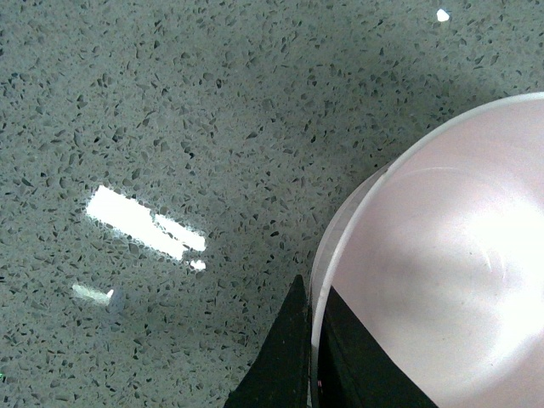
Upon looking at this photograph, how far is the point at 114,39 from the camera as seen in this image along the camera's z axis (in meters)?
0.11

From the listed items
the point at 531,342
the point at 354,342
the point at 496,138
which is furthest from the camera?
the point at 531,342

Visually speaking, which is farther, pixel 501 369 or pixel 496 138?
pixel 501 369

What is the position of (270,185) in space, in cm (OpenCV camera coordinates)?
(-0.1, -0.8, 12.0)

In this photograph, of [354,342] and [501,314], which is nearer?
[354,342]

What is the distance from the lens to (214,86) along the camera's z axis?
116 mm

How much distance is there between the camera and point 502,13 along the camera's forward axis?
4.85 inches

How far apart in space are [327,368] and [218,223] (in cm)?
6.2

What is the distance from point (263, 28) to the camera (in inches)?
4.59

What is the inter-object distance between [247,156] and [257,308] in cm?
5.5

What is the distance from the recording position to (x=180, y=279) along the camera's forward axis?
12.0 centimetres

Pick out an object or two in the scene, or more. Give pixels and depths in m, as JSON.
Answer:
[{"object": "pale pink bowl", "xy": [442, 263], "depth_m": 0.127}]

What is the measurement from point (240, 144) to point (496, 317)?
11.9 cm

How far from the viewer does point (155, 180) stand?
117mm

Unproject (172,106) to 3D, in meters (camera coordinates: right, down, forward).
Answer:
(-0.034, -0.035, 0.116)

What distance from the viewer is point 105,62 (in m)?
0.11

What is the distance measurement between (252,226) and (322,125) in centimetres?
4.4

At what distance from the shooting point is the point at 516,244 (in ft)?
0.42
